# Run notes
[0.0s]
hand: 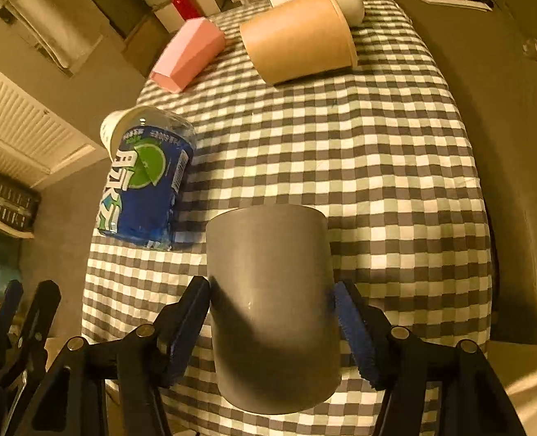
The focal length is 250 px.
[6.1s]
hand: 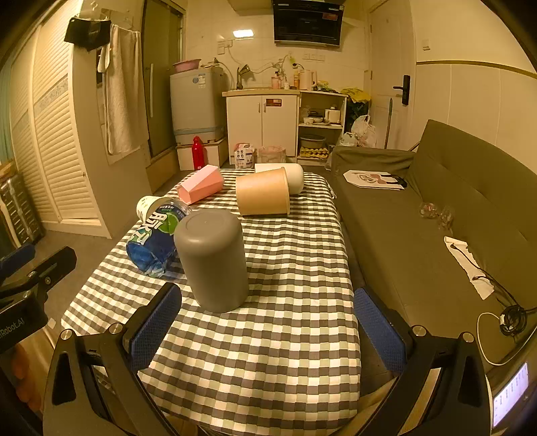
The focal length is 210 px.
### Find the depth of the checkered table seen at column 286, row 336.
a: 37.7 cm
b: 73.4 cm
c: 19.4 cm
c

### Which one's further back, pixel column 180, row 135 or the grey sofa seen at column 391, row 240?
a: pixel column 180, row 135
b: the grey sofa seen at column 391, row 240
a

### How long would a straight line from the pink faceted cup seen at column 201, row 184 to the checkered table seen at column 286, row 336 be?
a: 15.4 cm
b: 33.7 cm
b

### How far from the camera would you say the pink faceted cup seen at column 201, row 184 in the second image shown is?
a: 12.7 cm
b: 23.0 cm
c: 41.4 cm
c

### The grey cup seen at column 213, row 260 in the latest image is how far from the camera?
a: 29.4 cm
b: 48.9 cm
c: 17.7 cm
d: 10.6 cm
c

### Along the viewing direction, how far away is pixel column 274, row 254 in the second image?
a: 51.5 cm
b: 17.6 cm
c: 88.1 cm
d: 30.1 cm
d

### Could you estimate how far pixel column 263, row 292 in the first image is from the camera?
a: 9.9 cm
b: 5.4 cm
a

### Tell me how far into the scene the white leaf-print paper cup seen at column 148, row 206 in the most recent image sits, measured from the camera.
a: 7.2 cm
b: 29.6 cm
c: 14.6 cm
b

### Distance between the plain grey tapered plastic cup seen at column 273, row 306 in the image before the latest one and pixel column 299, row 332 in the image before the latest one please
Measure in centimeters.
1.5 cm

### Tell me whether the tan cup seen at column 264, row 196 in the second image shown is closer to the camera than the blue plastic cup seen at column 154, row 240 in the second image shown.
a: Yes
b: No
b

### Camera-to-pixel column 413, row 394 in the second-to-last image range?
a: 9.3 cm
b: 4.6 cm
b

